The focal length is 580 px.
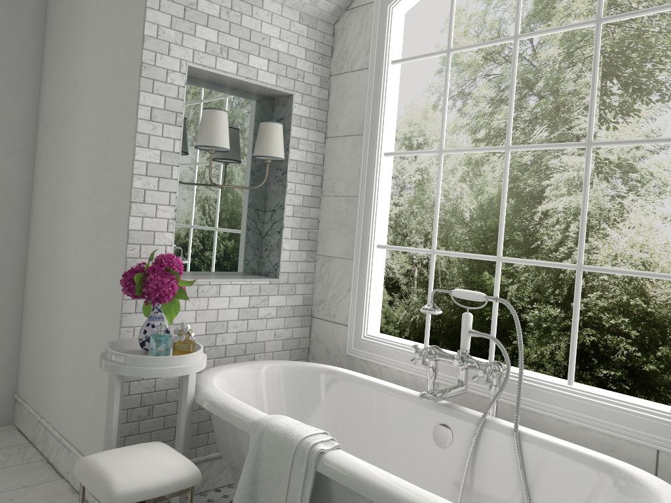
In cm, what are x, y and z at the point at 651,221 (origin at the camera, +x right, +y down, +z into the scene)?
(377, -6, 694)

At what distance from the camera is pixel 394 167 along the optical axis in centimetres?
994

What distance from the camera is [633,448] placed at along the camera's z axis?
222 centimetres

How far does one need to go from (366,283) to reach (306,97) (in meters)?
1.17

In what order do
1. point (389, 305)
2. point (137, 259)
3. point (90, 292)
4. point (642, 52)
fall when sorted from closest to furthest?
point (137, 259), point (90, 292), point (642, 52), point (389, 305)

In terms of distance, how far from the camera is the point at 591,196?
7.48 metres

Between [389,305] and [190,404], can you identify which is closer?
[190,404]

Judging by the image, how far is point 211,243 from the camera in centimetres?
330

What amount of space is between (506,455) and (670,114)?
6058 mm

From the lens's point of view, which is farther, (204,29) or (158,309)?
(204,29)

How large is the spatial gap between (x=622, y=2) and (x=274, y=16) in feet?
19.4

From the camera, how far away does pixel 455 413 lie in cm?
247

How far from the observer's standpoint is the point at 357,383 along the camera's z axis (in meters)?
2.89

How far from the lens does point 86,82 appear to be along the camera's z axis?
3.29 metres

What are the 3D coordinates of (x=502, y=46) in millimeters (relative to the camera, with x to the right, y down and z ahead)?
(2455, -2655, 8547)

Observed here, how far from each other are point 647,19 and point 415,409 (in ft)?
21.6

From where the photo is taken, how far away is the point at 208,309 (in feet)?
10.2

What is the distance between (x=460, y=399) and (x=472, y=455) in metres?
0.44

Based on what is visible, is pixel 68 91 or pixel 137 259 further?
pixel 68 91

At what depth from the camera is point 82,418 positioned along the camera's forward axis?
305cm

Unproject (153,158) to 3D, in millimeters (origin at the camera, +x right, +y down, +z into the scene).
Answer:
(-891, -337, 2836)

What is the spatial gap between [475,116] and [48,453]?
23.8 feet

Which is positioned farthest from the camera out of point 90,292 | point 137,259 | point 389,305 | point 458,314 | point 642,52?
point 389,305
